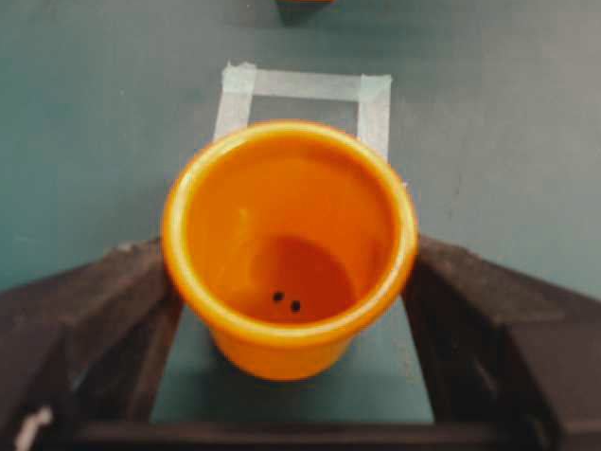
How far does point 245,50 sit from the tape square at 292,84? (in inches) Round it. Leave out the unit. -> 1
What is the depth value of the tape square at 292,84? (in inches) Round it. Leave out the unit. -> 9
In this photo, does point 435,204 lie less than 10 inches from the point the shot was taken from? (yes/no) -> Yes.
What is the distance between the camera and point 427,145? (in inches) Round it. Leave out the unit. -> 8
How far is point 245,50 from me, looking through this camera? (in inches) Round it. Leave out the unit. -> 9
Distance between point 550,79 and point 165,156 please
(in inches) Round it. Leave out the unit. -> 6
